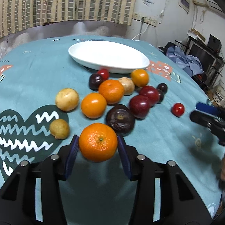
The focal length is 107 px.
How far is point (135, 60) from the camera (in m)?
0.328
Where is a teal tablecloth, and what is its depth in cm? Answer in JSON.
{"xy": [32, 69], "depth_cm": 24.5}
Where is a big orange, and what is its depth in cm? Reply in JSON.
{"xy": [98, 142], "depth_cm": 10.3}
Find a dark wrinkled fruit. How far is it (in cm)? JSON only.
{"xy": [120, 119], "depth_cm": 14.8}
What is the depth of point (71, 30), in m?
0.816
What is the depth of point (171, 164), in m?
0.060
